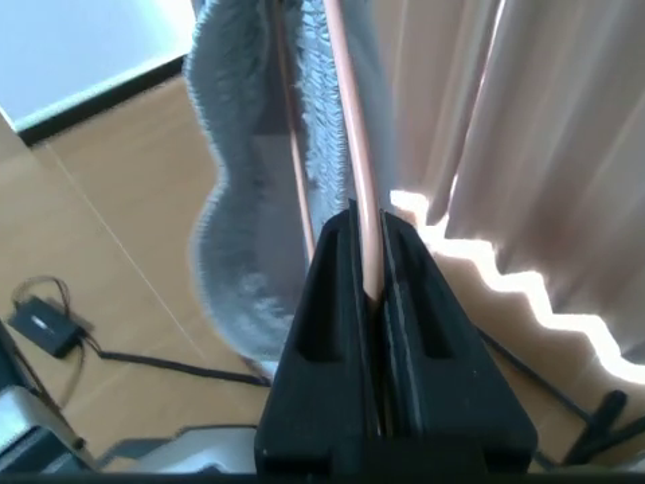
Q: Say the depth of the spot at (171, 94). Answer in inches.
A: Approx. 67.9 in
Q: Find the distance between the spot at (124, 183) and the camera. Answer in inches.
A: Approx. 59.3 in
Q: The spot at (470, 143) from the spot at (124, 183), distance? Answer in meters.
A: Approx. 1.140 m
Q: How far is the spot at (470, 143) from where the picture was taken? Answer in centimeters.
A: Approx. 98.9 cm
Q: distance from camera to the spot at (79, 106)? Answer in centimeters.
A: Approx. 173.0 cm
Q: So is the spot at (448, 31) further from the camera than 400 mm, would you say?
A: Yes
